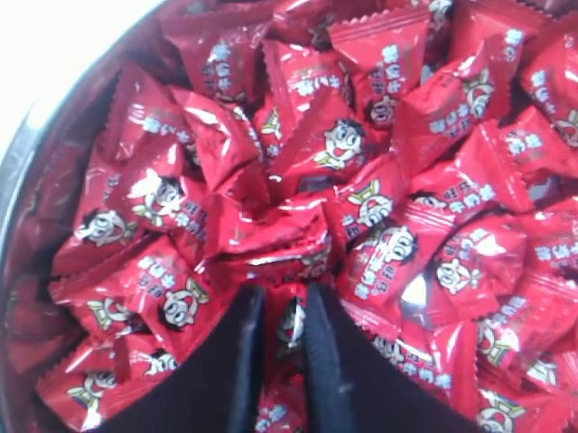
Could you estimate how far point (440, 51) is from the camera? about 14.2 cm
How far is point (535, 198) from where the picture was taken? about 14.4 cm
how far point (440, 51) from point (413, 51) about 1.5 cm
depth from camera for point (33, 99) about 12.8 cm
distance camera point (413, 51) about 13.3 cm
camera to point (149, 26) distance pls about 12.8 cm
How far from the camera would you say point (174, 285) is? about 14.1 cm
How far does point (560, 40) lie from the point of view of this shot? about 13.7 cm
